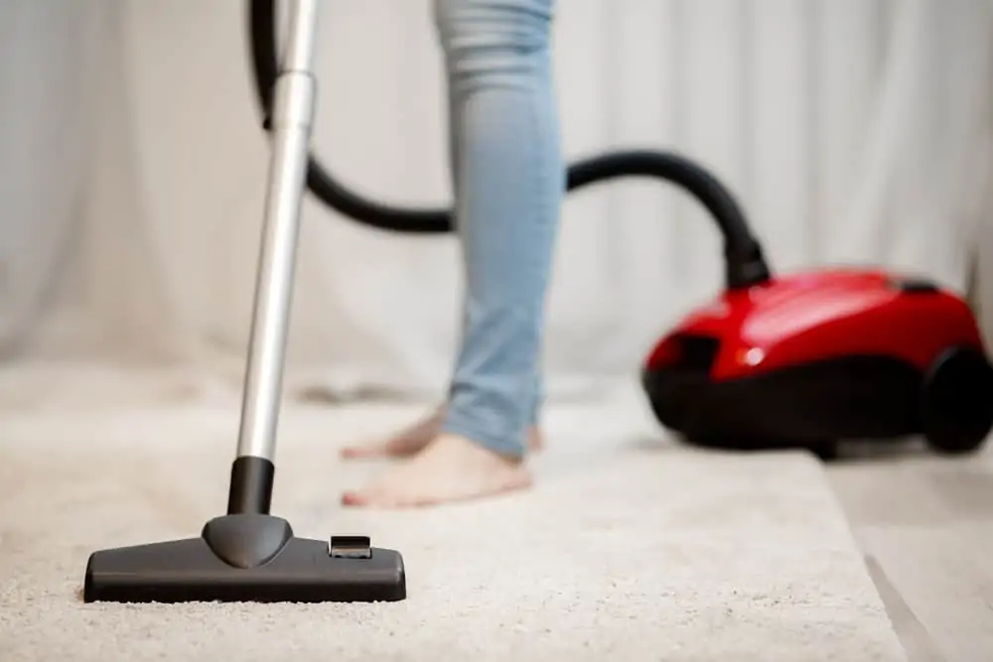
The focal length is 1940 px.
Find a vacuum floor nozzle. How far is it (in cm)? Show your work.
Position in the image: (247, 568)
Edges: (86, 568), (402, 565)
Size in pixels = √((402 - 86)² + (568 - 565)²) = 316 px
Real size ≈ 26.5 cm
Depth = focal length · real size / size in pixels = 1940 · 26.5 / 316 = 162.7 cm
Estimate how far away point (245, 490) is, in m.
1.677
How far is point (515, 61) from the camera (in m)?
2.033
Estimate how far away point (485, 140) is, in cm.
203.0
